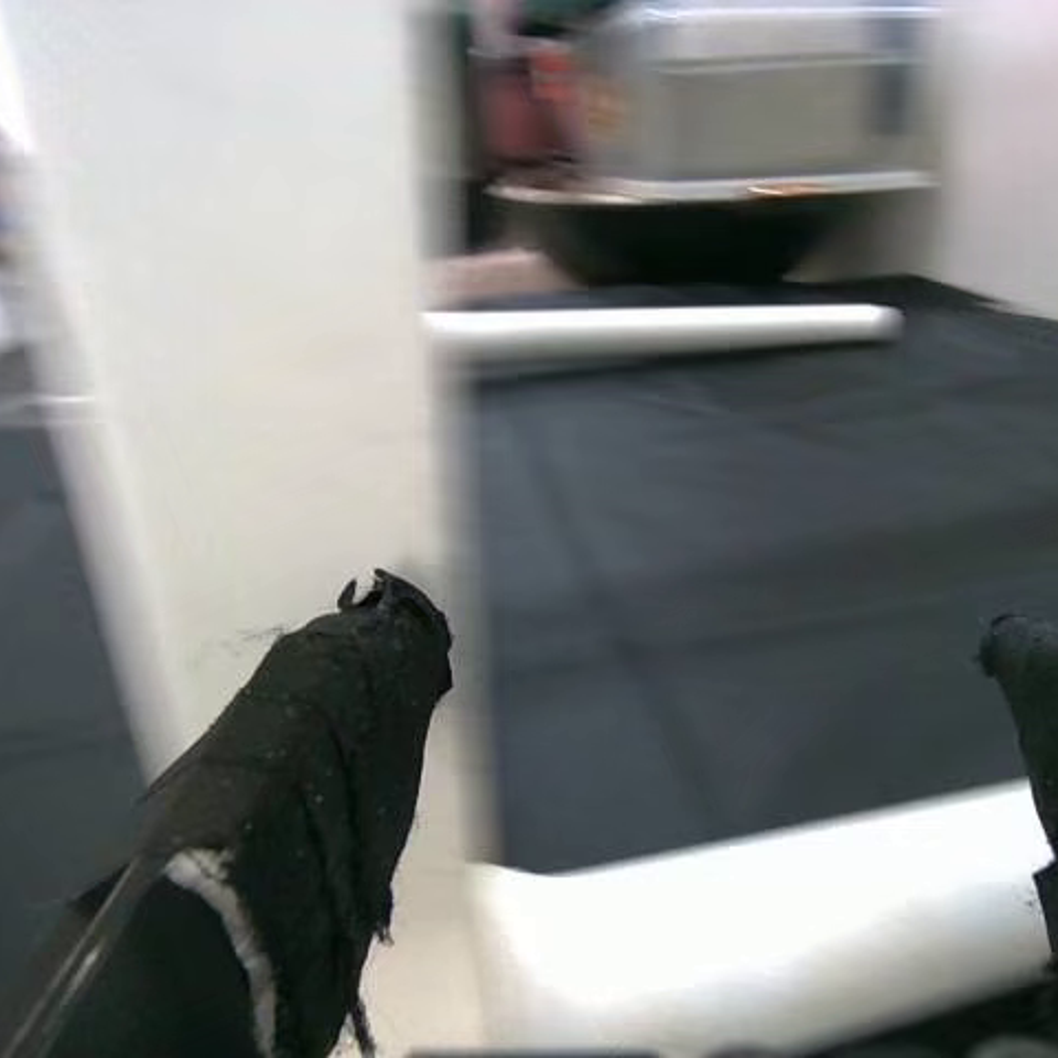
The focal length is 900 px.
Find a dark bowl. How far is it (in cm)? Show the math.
Location: (607, 241)
Edge pixels: (521, 232), (814, 244)
Apparent size = sqrt((814 - 521)^2 + (244 - 232)^2) = 293 px
Real size: about 28.7 cm
Distance from the camera = focal length * real size / apparent size = 900 * 28.7 / 293 = 88.2 cm
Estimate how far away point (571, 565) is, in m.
0.350
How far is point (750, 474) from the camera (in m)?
0.440
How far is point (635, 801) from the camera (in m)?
0.229
